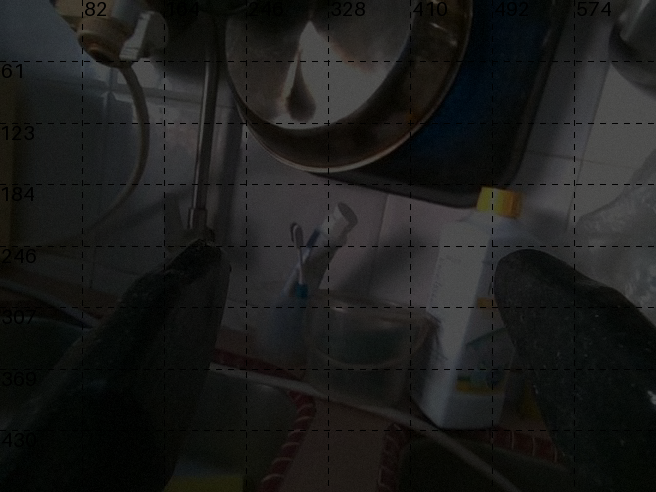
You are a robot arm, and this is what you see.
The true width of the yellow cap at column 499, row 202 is 0.9in.
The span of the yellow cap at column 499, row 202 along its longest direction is 1.5in.
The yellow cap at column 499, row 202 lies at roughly 14.7in from the camera.
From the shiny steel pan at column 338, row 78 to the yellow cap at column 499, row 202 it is 7.3in.
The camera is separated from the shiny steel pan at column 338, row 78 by 15.0in.
